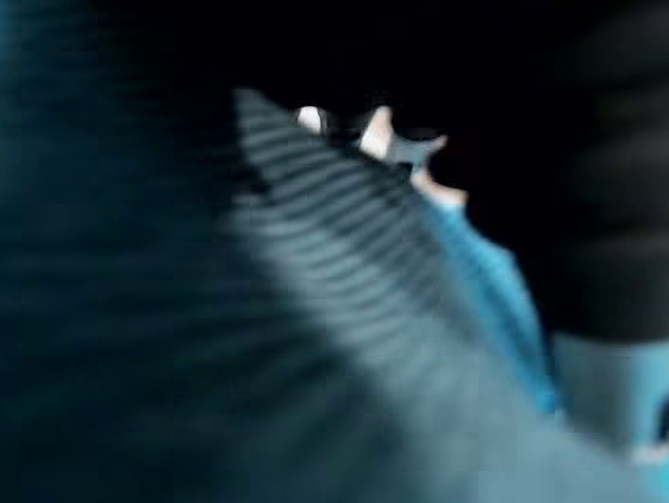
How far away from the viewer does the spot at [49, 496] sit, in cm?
Around 2.2 cm.
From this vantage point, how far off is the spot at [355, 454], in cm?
Around 2.9 cm.
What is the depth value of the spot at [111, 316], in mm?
Around 31 mm.
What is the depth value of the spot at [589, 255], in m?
Around 0.078 m.
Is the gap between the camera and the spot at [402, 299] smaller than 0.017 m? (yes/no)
No.
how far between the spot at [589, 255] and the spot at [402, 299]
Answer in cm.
Around 6.2 cm.
